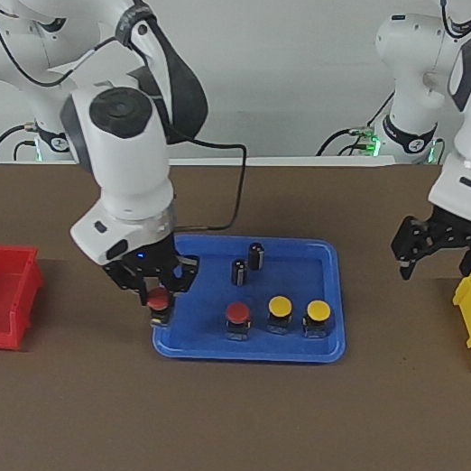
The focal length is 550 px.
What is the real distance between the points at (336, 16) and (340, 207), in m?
0.765
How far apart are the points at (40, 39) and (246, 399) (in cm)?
79.4
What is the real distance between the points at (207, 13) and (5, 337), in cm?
113.1
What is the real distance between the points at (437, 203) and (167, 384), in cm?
53.4
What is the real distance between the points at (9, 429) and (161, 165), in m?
0.534
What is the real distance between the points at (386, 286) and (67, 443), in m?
0.637
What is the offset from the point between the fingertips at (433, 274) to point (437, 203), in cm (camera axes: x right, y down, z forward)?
-5.6, -8.3, -16.8
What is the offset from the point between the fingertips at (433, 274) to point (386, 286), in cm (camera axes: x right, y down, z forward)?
0.3, 2.4, 26.0
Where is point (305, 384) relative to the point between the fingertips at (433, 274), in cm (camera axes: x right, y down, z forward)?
-16.9, 18.8, 13.7
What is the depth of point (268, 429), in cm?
89.7
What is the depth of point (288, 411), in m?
0.915
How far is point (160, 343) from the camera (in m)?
0.956
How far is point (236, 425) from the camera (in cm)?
90.0
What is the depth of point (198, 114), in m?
0.691
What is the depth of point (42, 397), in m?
0.919
